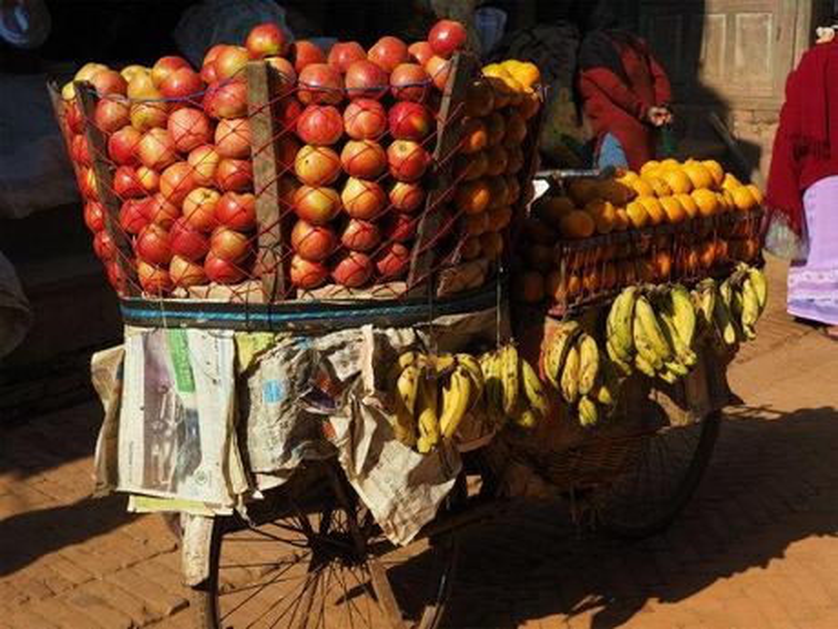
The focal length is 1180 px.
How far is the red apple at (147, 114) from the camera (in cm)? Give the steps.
Edges: (129, 116), (168, 116)
Real span ≈ 9.5 cm
Apparent span = 168 − 129 = 39 px
Depth = focal length × real span ÷ apparent span = 1180 × 9.5 ÷ 39 = 287.4 cm
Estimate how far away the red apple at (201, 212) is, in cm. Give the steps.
Edges: (202, 187), (202, 231)
Real span ≈ 10.8 cm
Apparent span = 231 − 187 = 44 px
Depth = focal length × real span ÷ apparent span = 1180 × 10.8 ÷ 44 = 289.6 cm
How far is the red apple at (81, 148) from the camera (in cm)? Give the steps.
Edges: (78, 134), (84, 165)
Real span ≈ 8.3 cm
Apparent span = √((84 − 78)² + (165 − 134)²) = 32 px
Depth = focal length × real span ÷ apparent span = 1180 × 8.3 ÷ 32 = 306.1 cm
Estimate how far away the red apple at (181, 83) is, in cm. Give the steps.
Edges: (160, 84), (202, 84)
Real span ≈ 10.4 cm
Apparent span = 202 − 160 = 42 px
Depth = focal length × real span ÷ apparent span = 1180 × 10.4 ÷ 42 = 292.2 cm
